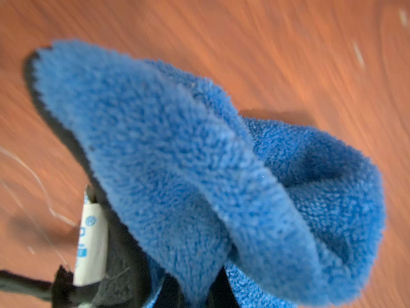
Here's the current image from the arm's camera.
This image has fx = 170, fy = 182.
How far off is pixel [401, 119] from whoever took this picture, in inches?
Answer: Pixel [401, 119] sits about 3.4 inches away.
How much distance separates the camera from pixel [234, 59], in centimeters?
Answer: 7.9 centimeters from the camera.
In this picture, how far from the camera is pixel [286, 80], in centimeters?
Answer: Close to 8.2 centimeters.
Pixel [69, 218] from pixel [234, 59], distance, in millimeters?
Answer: ~121 millimeters
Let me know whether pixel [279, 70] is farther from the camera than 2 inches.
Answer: Yes.
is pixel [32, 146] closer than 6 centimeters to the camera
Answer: No.
